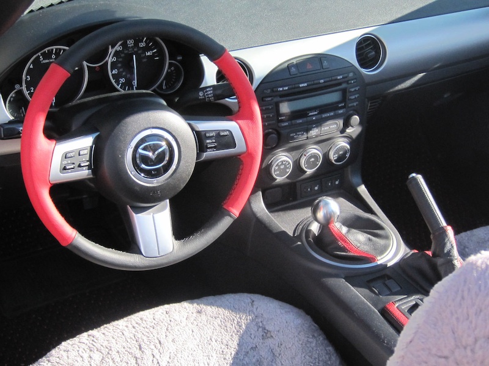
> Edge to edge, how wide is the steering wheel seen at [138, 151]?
around 0.37 metres
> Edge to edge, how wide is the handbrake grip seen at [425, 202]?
around 0.03 metres
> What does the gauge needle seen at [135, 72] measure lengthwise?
around 0.06 metres
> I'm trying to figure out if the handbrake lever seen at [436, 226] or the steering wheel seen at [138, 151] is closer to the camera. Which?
the steering wheel
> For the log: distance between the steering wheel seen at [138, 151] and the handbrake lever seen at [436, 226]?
around 0.56 metres
